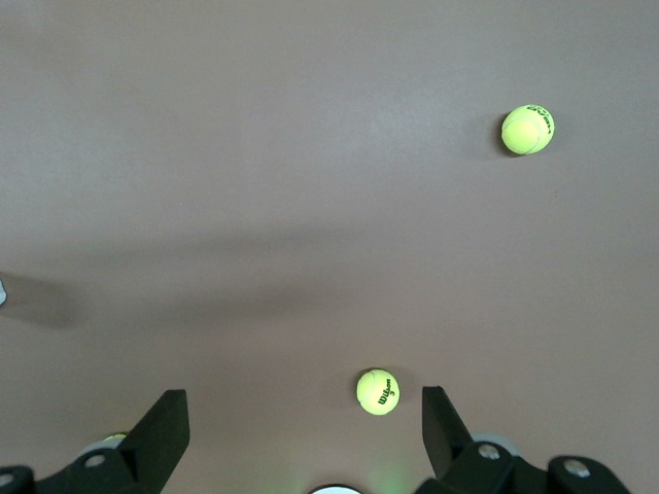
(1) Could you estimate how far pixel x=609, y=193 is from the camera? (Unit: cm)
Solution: About 59.9 centimeters.
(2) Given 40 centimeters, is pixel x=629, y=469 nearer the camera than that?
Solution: No
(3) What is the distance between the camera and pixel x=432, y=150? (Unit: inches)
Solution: 23.4 inches or so.
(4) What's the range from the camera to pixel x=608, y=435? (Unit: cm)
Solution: That's 68.4 centimeters.
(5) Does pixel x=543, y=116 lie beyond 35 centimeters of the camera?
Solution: Yes
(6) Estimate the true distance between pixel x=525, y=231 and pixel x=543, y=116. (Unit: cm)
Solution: Somewhere around 17.4 centimeters.
